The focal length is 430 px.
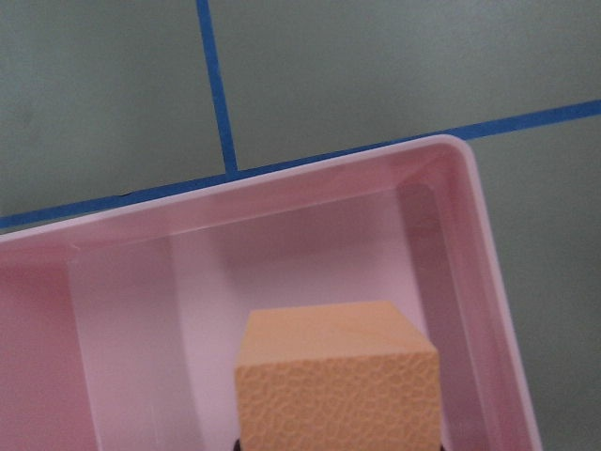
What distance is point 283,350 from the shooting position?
0.126 m

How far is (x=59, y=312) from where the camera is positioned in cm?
33.3

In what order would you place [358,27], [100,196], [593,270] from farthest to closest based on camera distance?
[100,196], [358,27], [593,270]

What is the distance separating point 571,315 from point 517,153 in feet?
0.376

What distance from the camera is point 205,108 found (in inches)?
13.41

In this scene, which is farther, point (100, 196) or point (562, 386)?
point (100, 196)

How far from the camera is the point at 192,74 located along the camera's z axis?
0.343 meters

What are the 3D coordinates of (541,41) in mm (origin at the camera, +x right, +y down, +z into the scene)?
(164, -124, 294)

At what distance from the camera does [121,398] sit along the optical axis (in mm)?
341

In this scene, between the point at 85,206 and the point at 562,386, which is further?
the point at 85,206

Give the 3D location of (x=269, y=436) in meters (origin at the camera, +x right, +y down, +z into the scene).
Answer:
(-0.009, 0.059, 0.120)

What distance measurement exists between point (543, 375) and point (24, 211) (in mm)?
423

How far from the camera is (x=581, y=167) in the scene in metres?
0.288

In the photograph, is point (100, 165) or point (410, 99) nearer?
point (410, 99)

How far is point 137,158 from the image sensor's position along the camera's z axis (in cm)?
35.1

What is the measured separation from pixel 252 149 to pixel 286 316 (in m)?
0.201

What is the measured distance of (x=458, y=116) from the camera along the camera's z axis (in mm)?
304

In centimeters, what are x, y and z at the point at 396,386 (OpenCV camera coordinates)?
(2.7, 4.5, 12.0)

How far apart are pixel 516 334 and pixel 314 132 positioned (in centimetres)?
20.1

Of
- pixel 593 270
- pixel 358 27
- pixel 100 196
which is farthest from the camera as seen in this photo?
pixel 100 196

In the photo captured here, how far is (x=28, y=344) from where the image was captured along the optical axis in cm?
30.3

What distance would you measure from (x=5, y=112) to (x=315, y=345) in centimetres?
38.4

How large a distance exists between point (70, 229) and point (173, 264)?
0.093 metres
